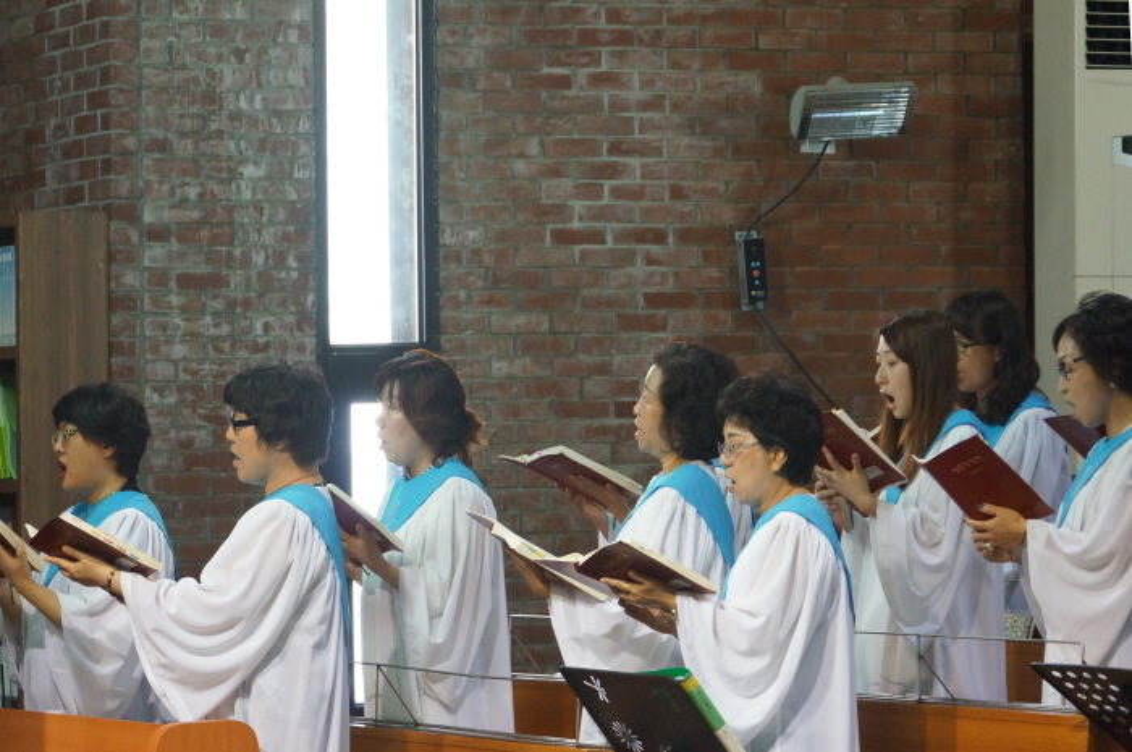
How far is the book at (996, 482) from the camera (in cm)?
835.0
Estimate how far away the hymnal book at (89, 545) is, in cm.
840.0
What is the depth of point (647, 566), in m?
8.365
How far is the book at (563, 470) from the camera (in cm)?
935.0
